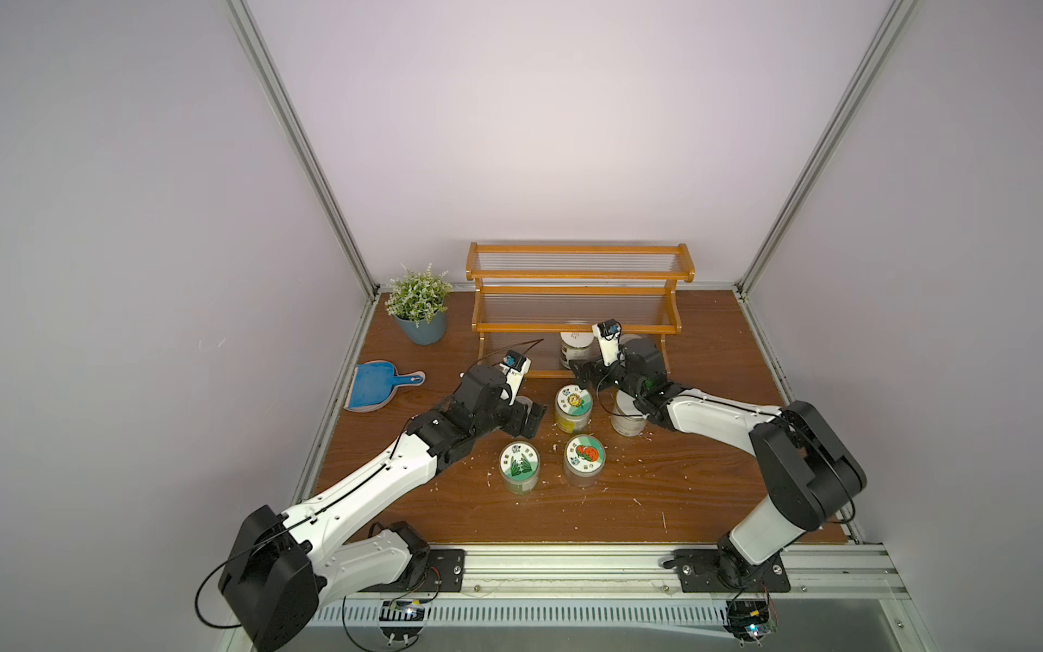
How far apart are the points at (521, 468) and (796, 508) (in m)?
0.473
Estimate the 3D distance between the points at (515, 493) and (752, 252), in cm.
94.5
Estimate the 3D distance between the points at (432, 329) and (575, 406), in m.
0.407
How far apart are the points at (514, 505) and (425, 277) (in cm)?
58.2
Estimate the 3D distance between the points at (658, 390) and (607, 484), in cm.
28.2
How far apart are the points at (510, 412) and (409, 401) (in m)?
0.395
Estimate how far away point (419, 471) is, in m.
0.525
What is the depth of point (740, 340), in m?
1.132
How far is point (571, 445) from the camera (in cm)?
82.1
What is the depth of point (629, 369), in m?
0.736
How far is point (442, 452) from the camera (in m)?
0.546
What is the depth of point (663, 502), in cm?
83.7
